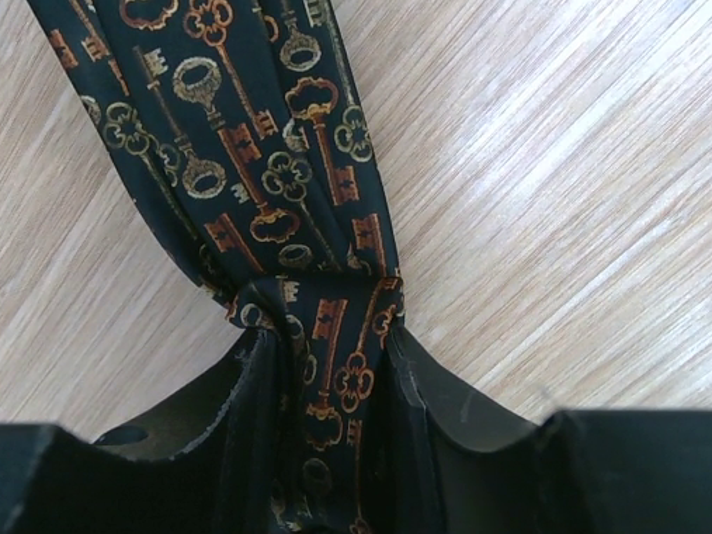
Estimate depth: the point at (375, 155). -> Close to 13.4 centimeters.
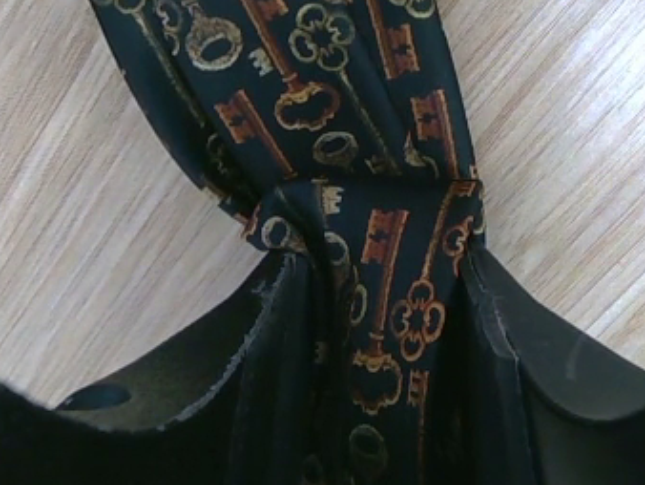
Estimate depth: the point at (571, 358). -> Close to 8.0 centimeters.
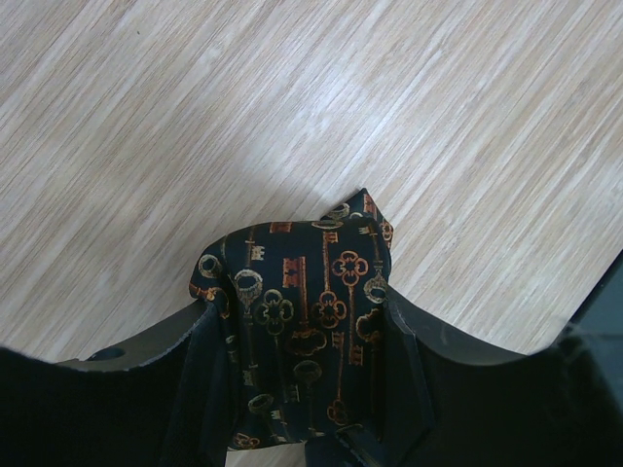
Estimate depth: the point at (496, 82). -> Close to 18.5 centimeters.
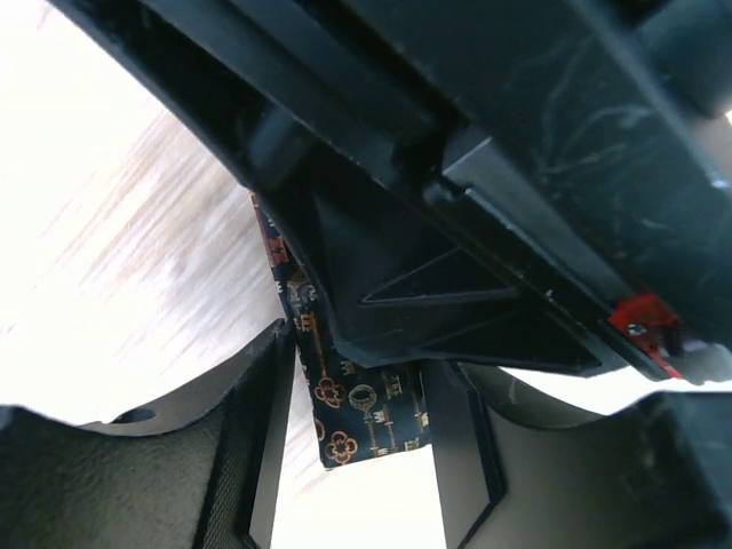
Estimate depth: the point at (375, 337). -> Close to 11.0 centimeters.
